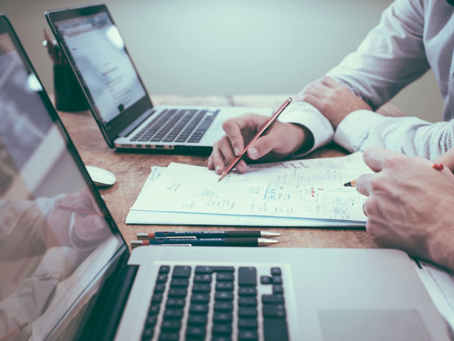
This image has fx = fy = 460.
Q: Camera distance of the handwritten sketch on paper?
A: About 50.1 cm
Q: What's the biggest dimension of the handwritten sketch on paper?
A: About 24.0 cm
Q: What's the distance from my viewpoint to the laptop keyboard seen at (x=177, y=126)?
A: About 67.0 cm
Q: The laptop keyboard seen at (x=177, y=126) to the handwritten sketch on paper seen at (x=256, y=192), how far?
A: About 21.7 cm
